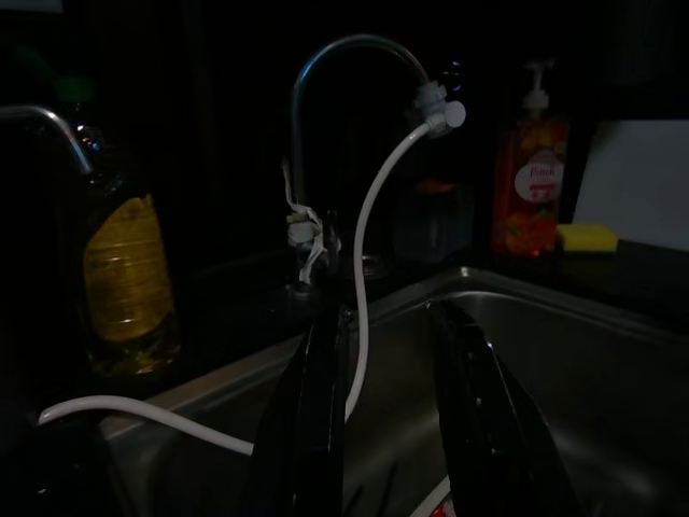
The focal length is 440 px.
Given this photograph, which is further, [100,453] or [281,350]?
[281,350]

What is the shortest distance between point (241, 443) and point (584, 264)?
0.513 metres

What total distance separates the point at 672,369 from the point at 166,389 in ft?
1.746

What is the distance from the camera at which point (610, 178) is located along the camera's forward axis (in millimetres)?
700

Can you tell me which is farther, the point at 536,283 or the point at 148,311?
the point at 536,283

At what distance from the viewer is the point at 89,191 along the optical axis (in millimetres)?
340

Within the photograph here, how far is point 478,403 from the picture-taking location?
0.072m

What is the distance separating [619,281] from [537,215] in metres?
0.135

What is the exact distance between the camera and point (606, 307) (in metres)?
0.519

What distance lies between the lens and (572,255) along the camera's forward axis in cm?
63.8

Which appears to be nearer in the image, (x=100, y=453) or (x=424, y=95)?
(x=100, y=453)

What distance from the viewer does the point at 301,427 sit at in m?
0.068

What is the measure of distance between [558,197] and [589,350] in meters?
0.219

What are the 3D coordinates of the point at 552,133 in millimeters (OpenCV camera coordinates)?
(281, -171, 582)

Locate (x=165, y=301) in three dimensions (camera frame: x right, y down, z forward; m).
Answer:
(-0.171, 0.040, 0.408)

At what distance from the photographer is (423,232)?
24.50 inches

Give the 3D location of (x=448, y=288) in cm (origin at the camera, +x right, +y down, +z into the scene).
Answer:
(14.7, 4.2, 61.9)

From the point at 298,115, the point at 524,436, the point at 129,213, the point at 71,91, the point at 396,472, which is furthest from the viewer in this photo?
the point at 396,472

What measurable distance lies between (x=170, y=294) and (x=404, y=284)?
301 millimetres

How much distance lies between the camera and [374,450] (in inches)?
21.95

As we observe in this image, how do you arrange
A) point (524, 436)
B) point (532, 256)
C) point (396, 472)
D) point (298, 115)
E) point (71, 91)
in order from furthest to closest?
point (532, 256), point (396, 472), point (298, 115), point (71, 91), point (524, 436)

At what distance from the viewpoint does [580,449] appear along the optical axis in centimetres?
54.6

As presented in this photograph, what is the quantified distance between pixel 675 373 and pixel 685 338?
0.132ft
